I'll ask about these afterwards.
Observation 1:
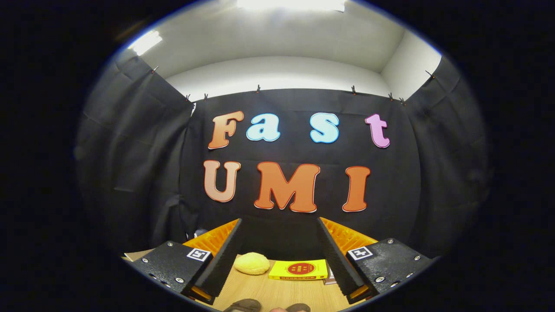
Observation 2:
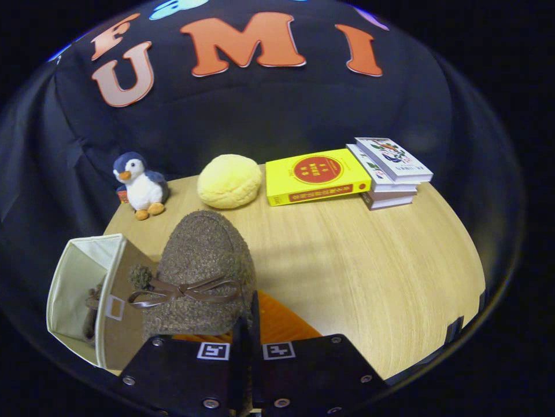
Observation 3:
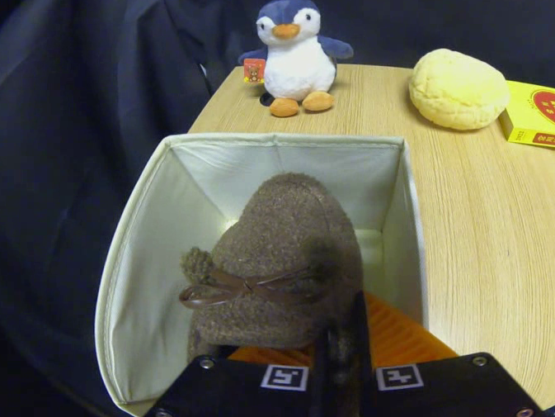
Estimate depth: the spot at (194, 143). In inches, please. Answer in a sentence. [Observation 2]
It's about 24.2 inches away.

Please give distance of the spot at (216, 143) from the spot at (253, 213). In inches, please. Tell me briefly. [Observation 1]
Somewhere around 25.4 inches.

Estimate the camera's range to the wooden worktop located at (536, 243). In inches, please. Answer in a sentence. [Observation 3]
The wooden worktop located at (536, 243) sits about 9.2 inches away.

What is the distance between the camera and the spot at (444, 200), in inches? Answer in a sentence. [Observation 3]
The depth is 11.9 inches.

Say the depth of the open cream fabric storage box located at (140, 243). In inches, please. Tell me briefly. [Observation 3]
Estimated at 7.7 inches.

